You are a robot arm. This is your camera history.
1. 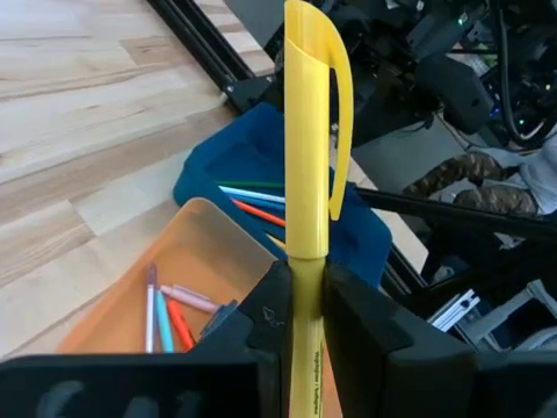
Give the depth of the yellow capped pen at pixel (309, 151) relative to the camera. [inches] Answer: approximately 3.7 inches
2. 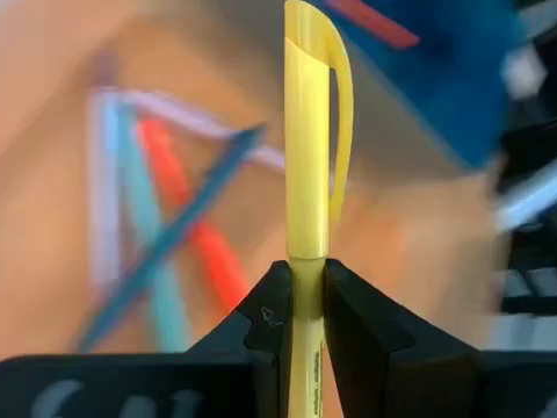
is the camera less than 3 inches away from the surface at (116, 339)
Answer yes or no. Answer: no
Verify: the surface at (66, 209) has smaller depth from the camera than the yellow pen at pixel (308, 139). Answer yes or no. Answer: no
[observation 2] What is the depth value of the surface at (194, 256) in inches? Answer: approximately 7.6 inches
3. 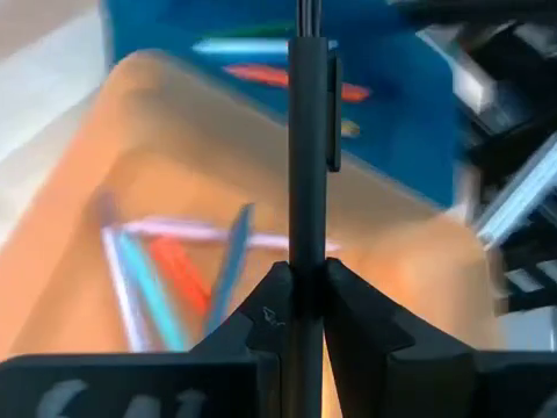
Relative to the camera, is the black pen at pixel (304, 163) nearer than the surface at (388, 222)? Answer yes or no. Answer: yes
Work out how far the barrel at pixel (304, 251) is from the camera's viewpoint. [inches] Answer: approximately 3.8 inches
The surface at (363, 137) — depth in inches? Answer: approximately 13.9 inches
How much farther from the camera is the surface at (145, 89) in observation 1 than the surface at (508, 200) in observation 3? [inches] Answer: 4.1 inches
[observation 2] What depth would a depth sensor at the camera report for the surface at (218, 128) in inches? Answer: approximately 8.3 inches
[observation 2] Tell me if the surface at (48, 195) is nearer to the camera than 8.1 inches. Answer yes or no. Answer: yes
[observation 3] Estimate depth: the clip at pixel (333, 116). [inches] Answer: approximately 3.8 inches
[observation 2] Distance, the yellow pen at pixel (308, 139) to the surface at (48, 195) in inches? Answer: approximately 5.1 inches
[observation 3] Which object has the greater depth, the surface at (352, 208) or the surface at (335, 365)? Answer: the surface at (352, 208)
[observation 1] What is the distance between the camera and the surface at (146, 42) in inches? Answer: approximately 20.2 inches
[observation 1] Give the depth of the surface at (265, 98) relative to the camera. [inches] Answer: approximately 21.2 inches
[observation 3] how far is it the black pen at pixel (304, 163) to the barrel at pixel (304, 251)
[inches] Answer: approximately 0.9 inches
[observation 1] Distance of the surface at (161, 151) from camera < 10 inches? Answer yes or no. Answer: no
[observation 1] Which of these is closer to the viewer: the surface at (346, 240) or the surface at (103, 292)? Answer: the surface at (103, 292)
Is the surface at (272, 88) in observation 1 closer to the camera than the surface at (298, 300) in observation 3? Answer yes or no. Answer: no
